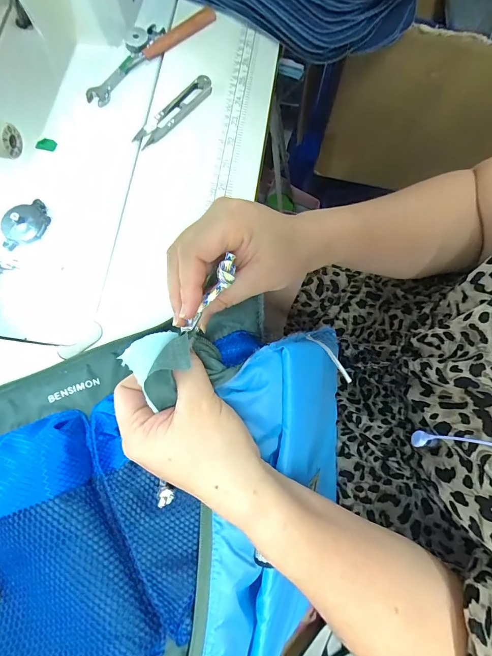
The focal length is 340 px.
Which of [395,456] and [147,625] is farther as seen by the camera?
[395,456]

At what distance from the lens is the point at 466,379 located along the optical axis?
0.25 meters

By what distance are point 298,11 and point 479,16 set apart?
0.62 meters

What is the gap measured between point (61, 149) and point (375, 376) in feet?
1.32

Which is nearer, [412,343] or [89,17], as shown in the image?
[412,343]

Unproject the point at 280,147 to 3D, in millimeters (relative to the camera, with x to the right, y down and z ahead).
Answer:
(63, -325, 612)

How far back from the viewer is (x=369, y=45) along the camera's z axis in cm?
35.7

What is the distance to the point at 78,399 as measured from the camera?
258 mm

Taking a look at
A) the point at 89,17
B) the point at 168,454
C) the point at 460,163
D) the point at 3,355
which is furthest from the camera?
the point at 460,163

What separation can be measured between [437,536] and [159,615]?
0.800ft

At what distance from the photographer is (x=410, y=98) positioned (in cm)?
44.9

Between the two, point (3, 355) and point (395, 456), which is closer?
point (3, 355)

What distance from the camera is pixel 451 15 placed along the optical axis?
702mm

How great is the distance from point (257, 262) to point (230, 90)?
0.853ft

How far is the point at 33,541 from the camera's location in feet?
0.76

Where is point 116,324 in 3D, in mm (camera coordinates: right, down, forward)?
(-110, -3, 289)

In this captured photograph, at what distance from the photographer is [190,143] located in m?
0.34

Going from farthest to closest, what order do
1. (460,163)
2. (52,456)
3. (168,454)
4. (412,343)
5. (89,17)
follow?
(460,163), (89,17), (412,343), (52,456), (168,454)

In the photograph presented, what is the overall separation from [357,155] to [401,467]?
47.6 cm

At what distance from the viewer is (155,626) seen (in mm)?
229

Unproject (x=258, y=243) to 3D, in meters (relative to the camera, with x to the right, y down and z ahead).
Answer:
(0.008, -0.053, 0.213)

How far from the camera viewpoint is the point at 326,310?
18.72 inches

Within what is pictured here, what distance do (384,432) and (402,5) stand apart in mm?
434
